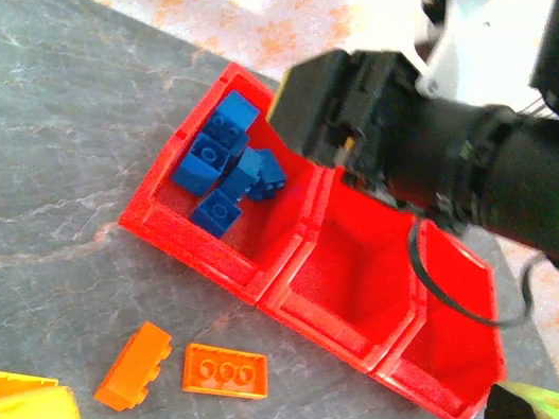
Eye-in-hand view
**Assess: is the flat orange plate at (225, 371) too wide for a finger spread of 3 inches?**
no

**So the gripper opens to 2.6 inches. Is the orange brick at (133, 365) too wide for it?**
no

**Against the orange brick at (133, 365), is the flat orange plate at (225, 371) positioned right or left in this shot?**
right

